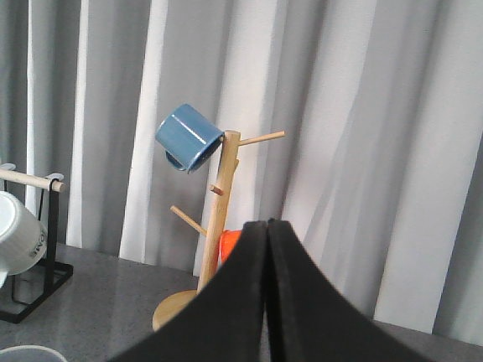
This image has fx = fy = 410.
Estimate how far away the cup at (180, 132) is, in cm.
53.4
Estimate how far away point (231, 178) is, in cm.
55.8
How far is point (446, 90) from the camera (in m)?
0.586
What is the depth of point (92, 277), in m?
0.665
